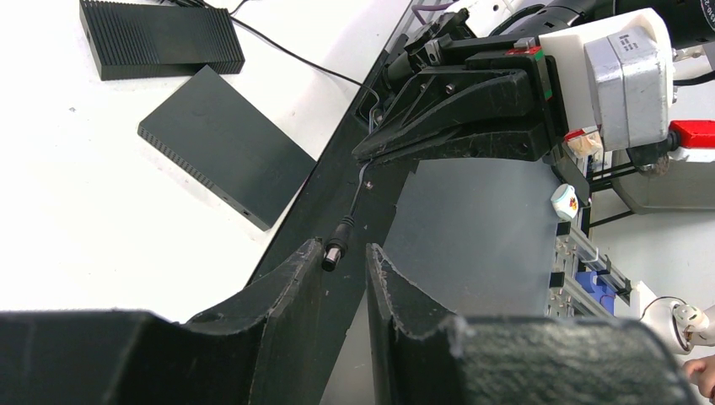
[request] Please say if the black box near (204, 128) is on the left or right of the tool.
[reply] Left
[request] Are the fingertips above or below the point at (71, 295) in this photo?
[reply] Above
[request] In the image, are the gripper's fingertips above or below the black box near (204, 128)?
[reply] Below
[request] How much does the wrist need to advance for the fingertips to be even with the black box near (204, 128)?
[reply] 8.2 in
